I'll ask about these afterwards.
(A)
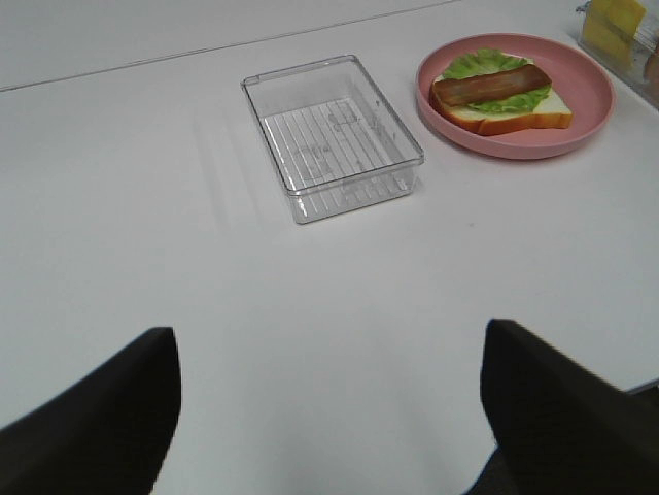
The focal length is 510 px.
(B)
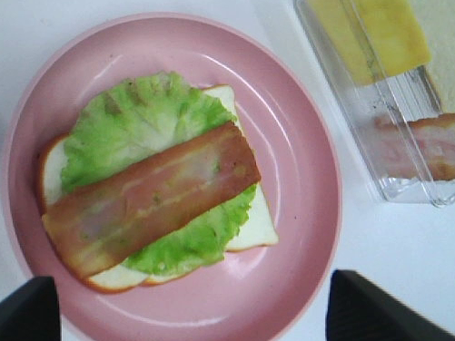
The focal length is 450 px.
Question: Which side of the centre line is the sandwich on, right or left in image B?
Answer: left

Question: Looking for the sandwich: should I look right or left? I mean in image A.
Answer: right

